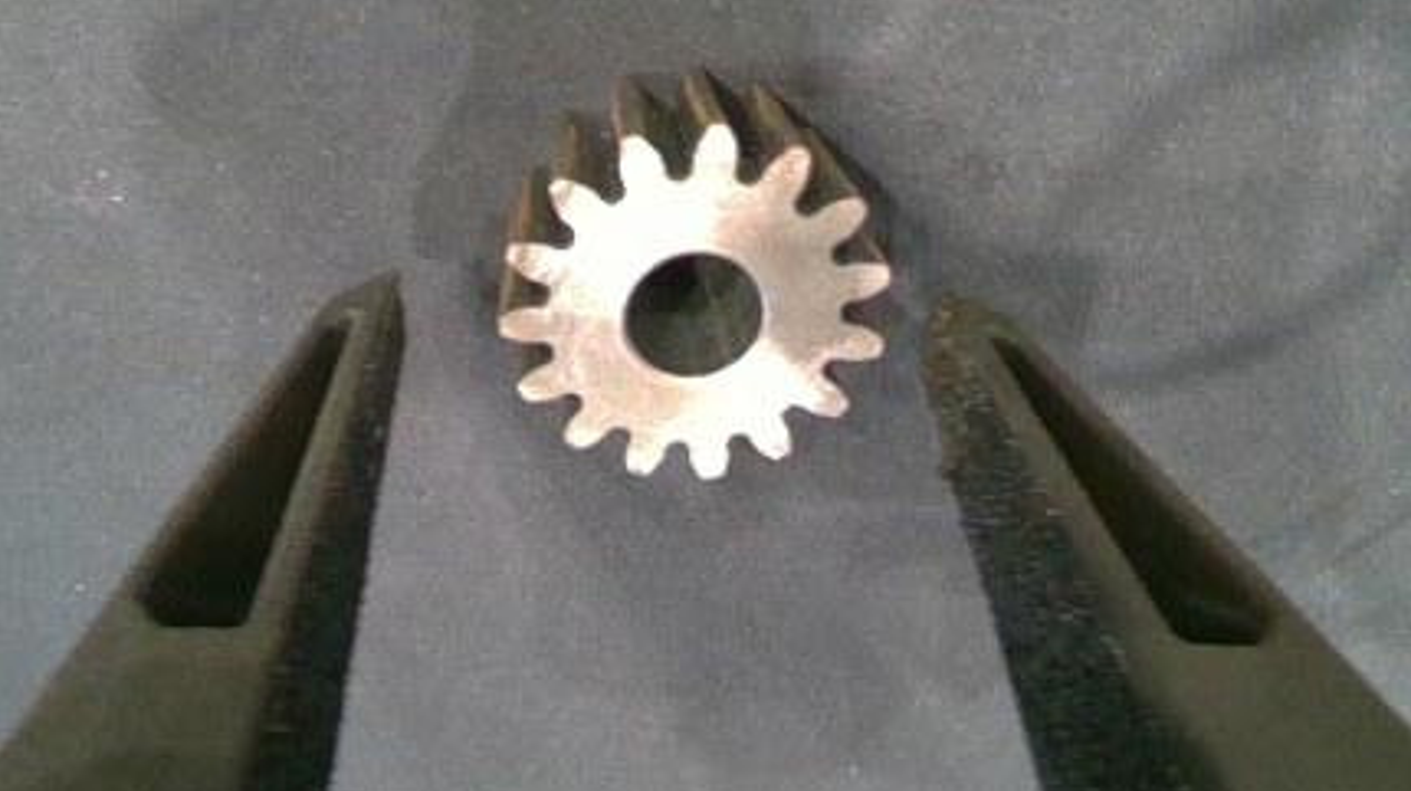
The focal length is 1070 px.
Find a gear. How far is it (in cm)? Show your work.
Position in the image: (700, 336)
Opposite edges: (505, 258), (874, 293)
Size in the image = √((874 − 505)² + (293 − 258)²) = 371 px
True size ≈ 4.0 cm
Depth = focal length × true size / size in the image = 1070 × 4.0 / 371 = 11.5 cm
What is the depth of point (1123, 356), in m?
0.15
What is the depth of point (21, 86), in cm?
13.0
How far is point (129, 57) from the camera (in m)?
0.13
